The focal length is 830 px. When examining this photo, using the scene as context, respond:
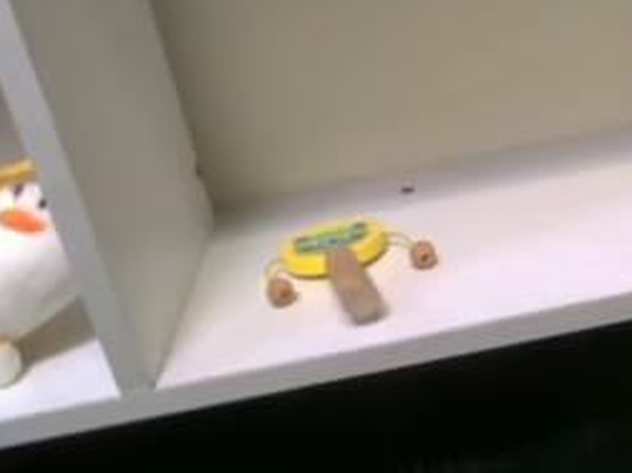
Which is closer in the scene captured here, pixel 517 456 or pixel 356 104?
pixel 517 456

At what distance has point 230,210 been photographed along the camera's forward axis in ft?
1.667

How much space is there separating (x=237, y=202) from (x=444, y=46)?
15.3 centimetres

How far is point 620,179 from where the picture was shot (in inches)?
16.31

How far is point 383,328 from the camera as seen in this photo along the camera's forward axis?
0.333 metres

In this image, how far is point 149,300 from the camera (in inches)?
14.03

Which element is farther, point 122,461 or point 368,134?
point 368,134

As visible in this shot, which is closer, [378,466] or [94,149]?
[94,149]

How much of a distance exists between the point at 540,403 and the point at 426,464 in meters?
0.066

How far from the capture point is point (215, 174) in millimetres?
504

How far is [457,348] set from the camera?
323 mm

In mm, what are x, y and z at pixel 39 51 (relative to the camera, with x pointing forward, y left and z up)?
(303, 92, 63)

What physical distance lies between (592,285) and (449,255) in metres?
0.077

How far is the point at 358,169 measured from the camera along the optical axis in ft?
1.645

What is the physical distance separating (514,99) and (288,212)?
0.149 m

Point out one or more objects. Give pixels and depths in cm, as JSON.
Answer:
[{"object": "little wooden rattle", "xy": [338, 262], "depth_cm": 37.4}]

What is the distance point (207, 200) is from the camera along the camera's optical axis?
0.503m

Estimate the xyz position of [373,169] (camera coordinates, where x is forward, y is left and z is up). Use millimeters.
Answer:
(501, -36, 40)
